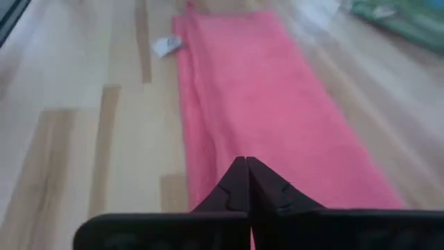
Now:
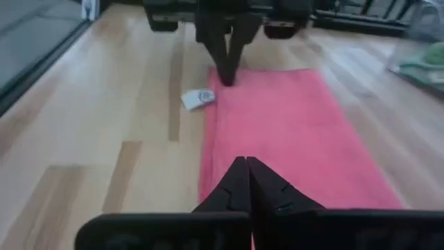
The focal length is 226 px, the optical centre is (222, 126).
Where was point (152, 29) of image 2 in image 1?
out of view
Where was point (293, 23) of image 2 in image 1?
out of view
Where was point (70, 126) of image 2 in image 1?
[50, 79]
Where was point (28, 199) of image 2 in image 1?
[31, 138]
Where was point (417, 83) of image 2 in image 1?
[366, 19]
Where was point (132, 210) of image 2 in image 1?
[122, 137]
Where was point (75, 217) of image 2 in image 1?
[76, 146]
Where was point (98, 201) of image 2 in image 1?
[92, 133]
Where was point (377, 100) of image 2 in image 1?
[328, 37]
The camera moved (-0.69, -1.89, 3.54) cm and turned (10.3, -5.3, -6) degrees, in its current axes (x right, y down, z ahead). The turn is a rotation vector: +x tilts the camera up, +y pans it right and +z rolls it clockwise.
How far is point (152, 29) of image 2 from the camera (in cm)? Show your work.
Match in image 1: out of view, so can't triangulate
Estimated depth ~ 26.7 cm
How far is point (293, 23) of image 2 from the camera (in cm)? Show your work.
Match in image 1: out of view, so can't triangulate
Estimated depth ~ 27.5 cm
